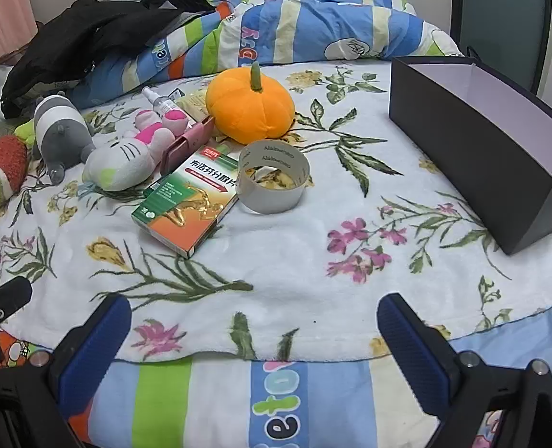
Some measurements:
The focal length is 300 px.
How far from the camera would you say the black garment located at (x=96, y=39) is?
The black garment located at (x=96, y=39) sits about 53.7cm away.
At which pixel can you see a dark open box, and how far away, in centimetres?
(x=493, y=149), 24.6cm
